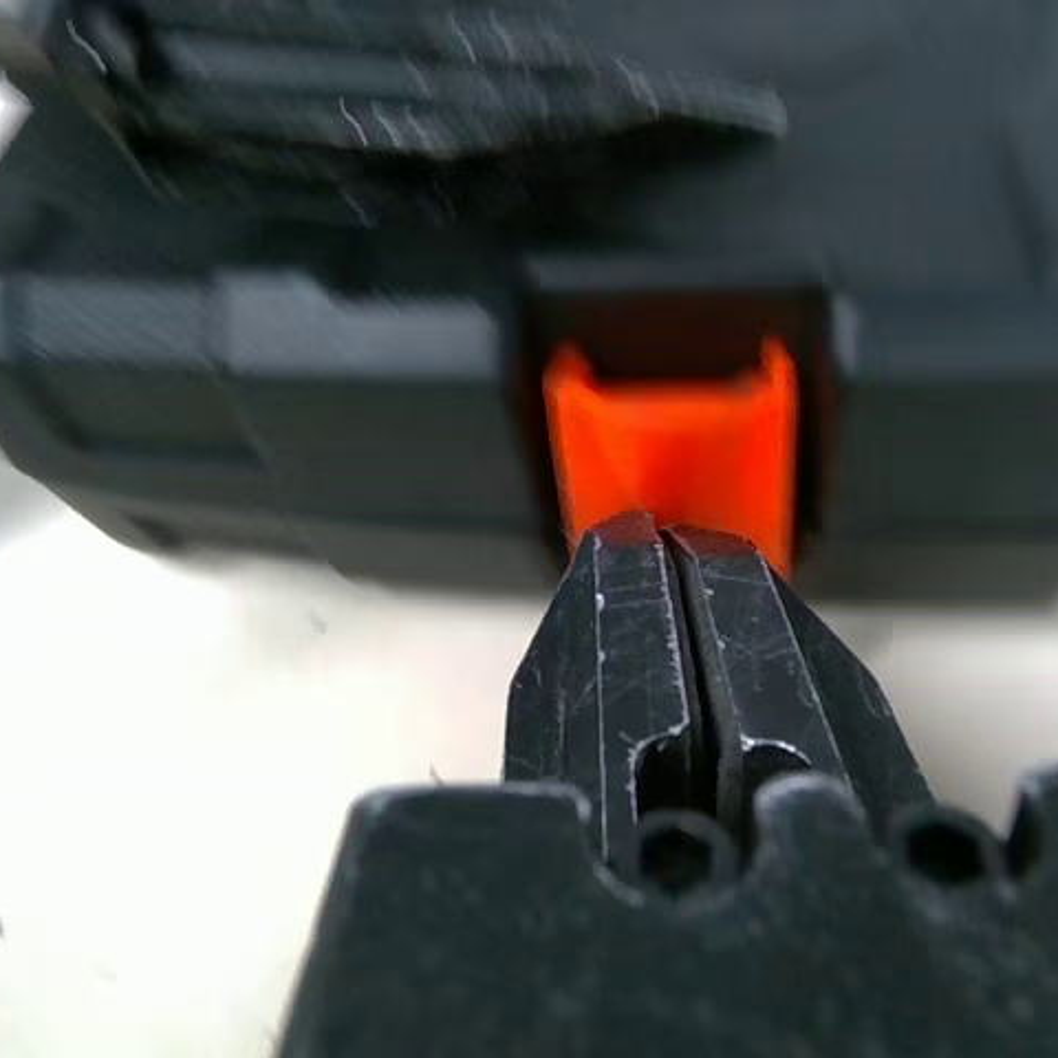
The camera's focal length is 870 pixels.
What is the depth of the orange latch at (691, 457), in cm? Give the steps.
Physical size: about 3.0 cm
Opposite edges: (554, 457), (794, 457)
Size in the image = 794 - 554 = 240 px
Depth = focal length * physical size / size in the image = 870 * 3.0 / 240 = 10.9 cm
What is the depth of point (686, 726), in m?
0.065
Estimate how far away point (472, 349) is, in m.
0.100
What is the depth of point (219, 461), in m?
0.122
